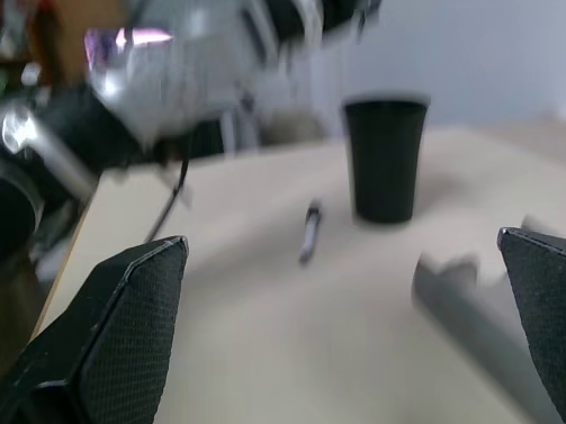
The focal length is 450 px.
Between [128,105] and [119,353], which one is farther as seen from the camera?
[128,105]

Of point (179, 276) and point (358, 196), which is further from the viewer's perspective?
point (358, 196)

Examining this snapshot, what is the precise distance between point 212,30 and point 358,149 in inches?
7.47

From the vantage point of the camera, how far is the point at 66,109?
25.8cm

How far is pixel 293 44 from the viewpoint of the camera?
30.5cm

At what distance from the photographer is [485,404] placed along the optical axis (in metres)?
0.231

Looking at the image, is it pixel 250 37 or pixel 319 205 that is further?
pixel 319 205

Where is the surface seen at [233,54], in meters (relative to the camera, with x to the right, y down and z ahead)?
(-0.031, -0.100, 0.284)

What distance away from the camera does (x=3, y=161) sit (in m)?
0.240

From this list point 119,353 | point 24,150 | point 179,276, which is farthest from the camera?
point 24,150

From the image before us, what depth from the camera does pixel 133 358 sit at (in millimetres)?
70

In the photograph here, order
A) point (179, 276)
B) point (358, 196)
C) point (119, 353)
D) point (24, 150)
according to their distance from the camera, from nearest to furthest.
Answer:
point (119, 353)
point (179, 276)
point (24, 150)
point (358, 196)

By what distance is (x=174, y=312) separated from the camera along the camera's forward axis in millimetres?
93

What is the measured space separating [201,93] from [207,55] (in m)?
0.024

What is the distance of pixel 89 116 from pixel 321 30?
16.0 cm

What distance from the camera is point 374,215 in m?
0.433

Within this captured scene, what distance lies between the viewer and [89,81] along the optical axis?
0.871ft

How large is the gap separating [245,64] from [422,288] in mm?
197

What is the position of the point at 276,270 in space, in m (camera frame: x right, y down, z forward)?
(-0.006, 0.050, 0.377)

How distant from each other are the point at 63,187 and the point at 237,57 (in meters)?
0.133

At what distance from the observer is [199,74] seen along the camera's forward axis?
278 mm

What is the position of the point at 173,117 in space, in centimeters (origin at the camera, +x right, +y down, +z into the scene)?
(-6.9, -6.0, 28.3)

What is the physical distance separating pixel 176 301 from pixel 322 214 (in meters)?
0.382
